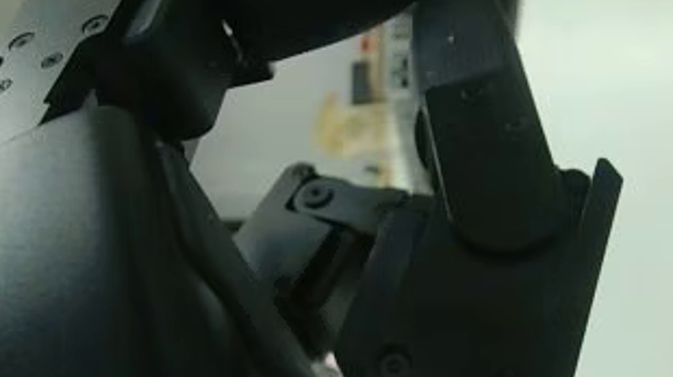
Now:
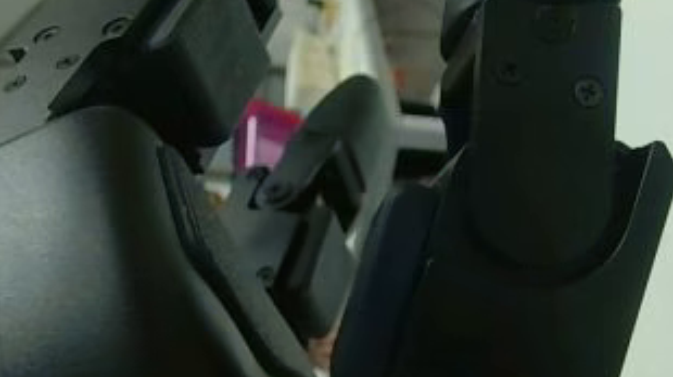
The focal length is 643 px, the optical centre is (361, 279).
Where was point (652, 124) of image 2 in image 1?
[609, 287]
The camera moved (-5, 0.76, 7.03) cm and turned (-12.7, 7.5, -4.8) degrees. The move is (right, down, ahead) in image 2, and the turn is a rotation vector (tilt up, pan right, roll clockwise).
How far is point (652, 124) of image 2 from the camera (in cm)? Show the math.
Match in image 1: (609, 287)
Lens distortion: small
With the camera's turn undone = (609, 287) rotated by (12.7, -7.5, 4.8) degrees = (524, 162)
Shift in x = 524 − 652 = -128 px
Pixels from centre = 524 − 361 = 163 px
Depth = (focal length × move right − pixels from centre × move ahead) / shift = (643 × (-5) − 163 × 7.03) / (-128) = (-3215 − 1145.89) / (-128) = -4360.89 / (-128) = 34.1 cm
